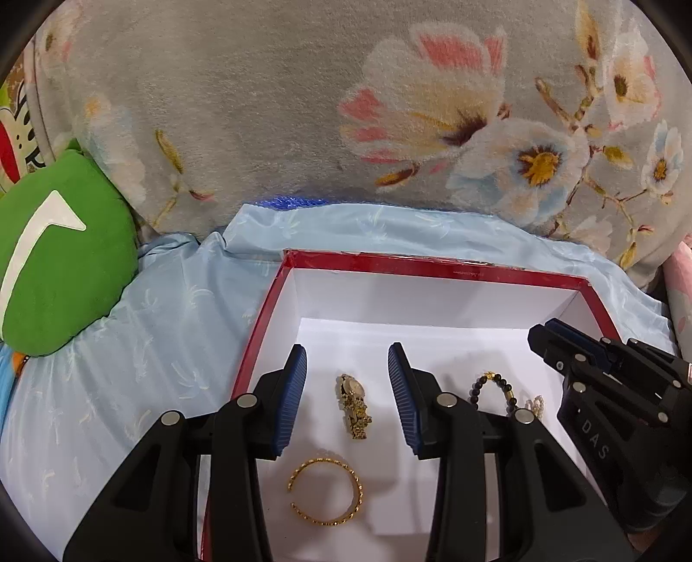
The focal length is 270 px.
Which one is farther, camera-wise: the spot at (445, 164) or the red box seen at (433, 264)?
the spot at (445, 164)
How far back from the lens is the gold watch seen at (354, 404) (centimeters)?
20.4cm
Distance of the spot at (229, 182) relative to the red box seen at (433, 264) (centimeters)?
26.4cm
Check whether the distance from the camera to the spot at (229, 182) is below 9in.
no
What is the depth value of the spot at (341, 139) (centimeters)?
26.7cm
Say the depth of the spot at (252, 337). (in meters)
0.160m
